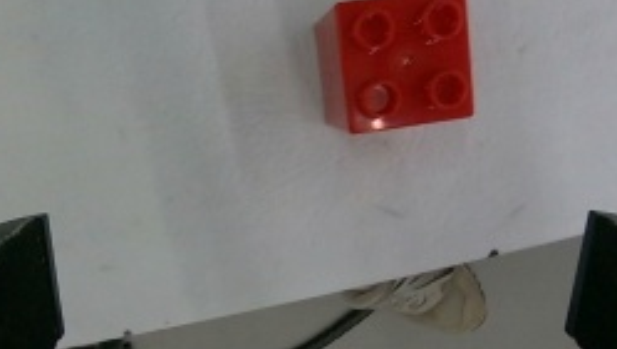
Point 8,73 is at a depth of 16.2cm.
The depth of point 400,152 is 18.1cm.
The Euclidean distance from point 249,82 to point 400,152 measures 5.4cm.
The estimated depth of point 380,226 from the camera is 18.3cm.
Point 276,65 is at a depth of 17.2cm.
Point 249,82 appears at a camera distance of 17.2cm.
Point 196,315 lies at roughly 18.0cm from the camera.
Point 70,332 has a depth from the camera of 17.6cm.
